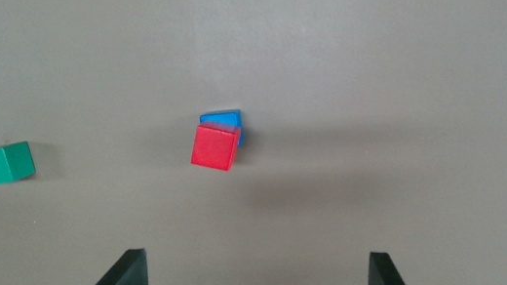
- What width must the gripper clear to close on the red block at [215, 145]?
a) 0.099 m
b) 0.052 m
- b
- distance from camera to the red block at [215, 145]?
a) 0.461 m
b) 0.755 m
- a
